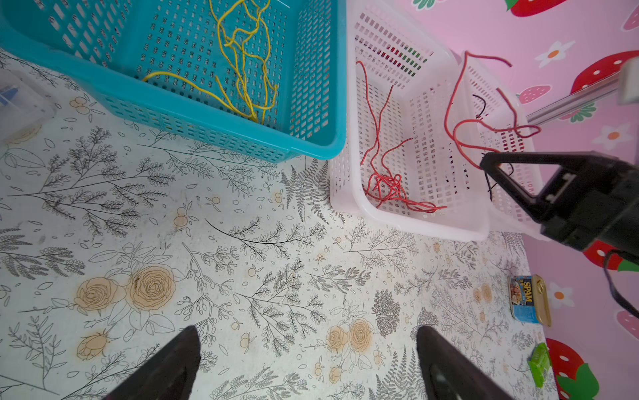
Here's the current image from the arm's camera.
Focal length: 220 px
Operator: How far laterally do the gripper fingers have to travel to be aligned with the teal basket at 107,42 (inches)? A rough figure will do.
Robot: left 8 in
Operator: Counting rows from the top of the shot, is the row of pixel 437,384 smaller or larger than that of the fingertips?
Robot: larger
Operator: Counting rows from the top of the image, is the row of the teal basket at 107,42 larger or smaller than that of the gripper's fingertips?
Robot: smaller
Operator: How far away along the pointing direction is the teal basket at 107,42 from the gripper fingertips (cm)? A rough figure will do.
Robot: 21 cm
